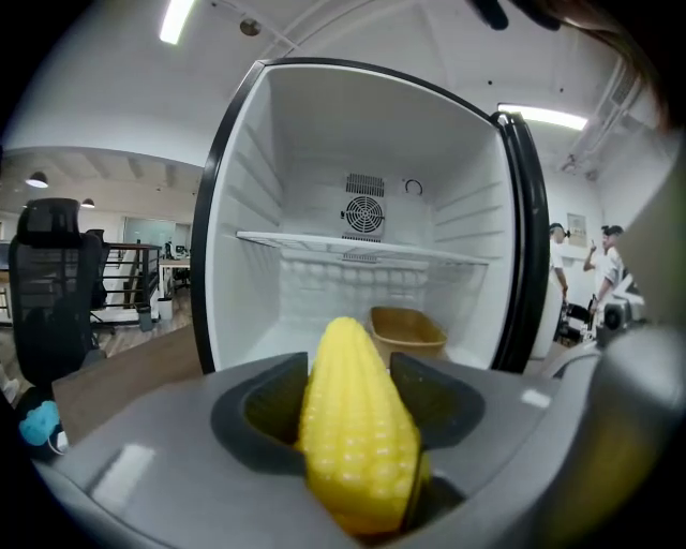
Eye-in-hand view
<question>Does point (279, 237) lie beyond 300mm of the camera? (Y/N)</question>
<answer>N</answer>
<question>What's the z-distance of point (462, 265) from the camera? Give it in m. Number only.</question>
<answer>0.267</answer>
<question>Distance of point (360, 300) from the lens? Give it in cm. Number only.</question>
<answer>36.5</answer>
